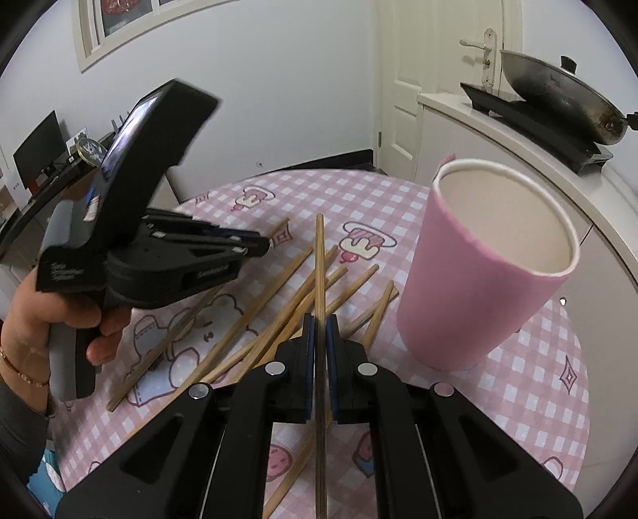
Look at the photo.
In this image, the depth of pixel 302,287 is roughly 19 cm.
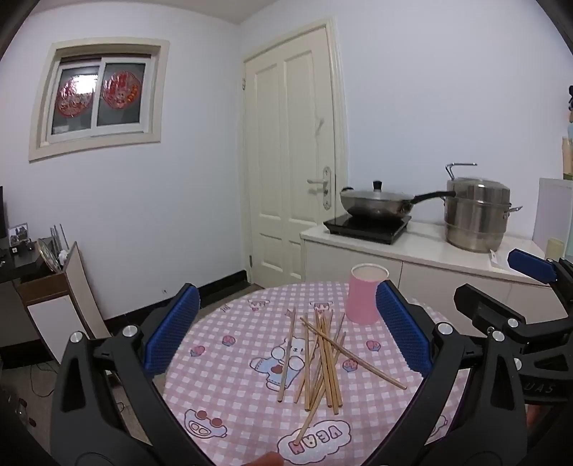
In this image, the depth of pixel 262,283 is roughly 191 cm.
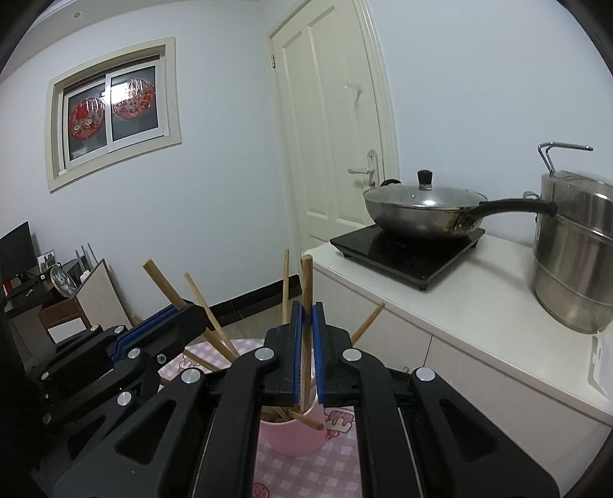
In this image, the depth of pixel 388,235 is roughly 56 cm.
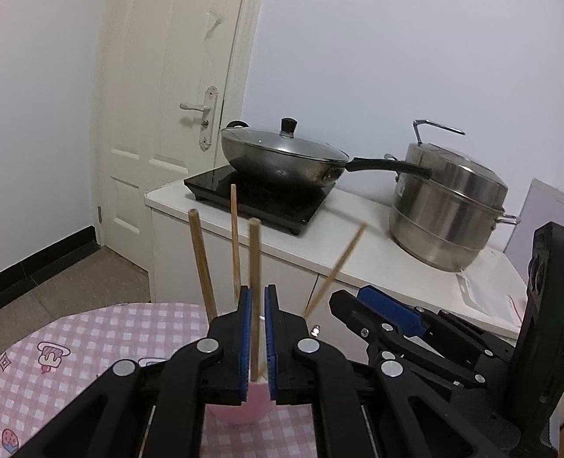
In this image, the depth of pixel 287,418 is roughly 26 cm.
